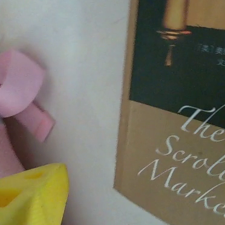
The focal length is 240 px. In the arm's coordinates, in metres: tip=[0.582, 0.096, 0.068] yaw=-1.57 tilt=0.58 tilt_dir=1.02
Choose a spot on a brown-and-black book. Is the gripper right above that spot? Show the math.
Brown-and-black book: at (223, 66)
Going straight down, the gripper lands at: (178, 146)
Offset right in the image ≈ 0.021 m
Offset up in the image ≈ 0.042 m
Image right, in the arm's axes = (cos(yaw), sin(yaw)) = (cos(-1.57), sin(-1.57)) = (0.001, -1.000)
Image up, in the arm's axes = (-sin(yaw), cos(yaw)) = (1.000, 0.001)
Move = offset right × image right + offset up × image up = 0.021 × (0.001, -1.000) + 0.042 × (1.000, 0.001) = (0.042, -0.021) m
Goal = tip + move = (0.582, 0.096) + (0.042, -0.021) = (0.624, 0.075) m
Length of the move = √(0.042² + (-0.021)²) = 0.047 m
Lined up (within 0.02 m)? 0.047 ≥ 0.02, so no
